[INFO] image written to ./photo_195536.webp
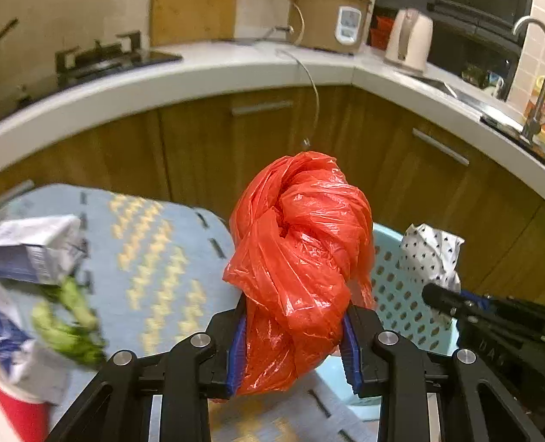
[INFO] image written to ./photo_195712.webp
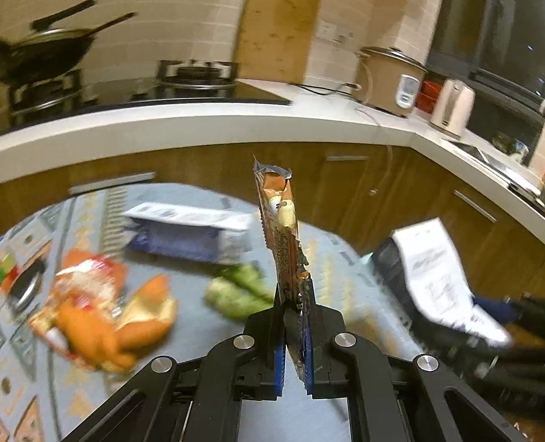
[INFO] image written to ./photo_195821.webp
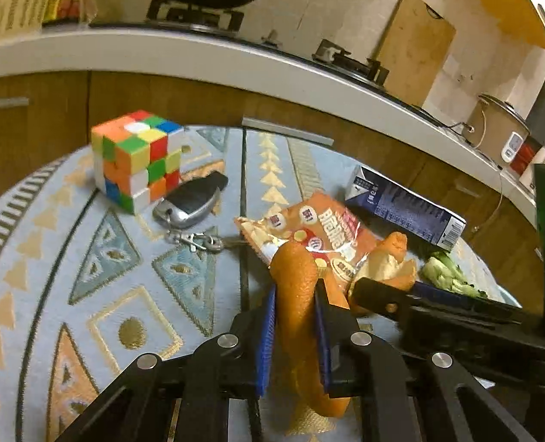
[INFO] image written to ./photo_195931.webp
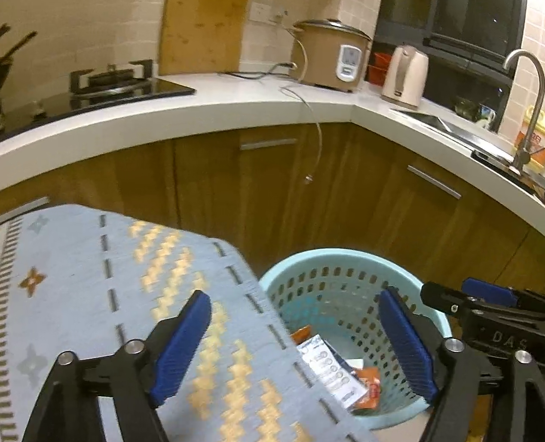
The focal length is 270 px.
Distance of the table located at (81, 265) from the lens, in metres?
0.223

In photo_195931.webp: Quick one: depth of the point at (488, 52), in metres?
0.636

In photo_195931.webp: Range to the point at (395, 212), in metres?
0.617

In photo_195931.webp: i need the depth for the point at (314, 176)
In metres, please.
0.691

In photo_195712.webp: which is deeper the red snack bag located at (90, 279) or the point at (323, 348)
red snack bag located at (90, 279)

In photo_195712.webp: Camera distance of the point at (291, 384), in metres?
0.183

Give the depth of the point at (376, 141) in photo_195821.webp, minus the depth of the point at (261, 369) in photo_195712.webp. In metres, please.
0.337

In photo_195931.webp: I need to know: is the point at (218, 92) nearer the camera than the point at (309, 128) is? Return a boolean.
true

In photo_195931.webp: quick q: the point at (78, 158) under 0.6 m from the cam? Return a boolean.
true

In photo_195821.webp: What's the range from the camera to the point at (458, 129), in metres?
0.856

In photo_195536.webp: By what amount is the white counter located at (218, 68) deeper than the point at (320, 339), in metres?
0.277

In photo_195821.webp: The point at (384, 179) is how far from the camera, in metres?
0.235

